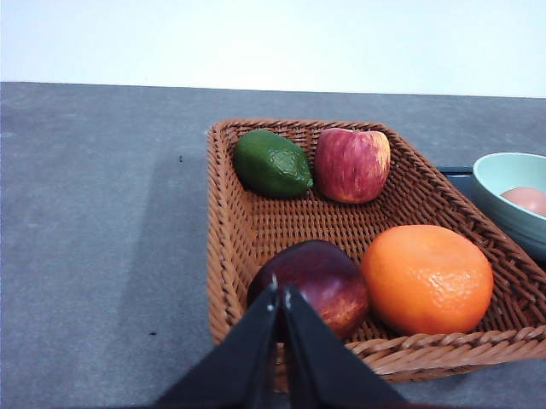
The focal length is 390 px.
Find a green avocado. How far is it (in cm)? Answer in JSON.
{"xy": [271, 165], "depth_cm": 34.8}
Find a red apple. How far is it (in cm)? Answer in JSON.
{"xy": [351, 158], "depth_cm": 33.7}
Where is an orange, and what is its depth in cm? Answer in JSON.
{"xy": [429, 279], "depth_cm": 21.5}
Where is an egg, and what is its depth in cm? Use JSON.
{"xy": [530, 198], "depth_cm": 39.1}
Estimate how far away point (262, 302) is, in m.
0.11
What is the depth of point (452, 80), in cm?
76.8
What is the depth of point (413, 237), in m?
0.24
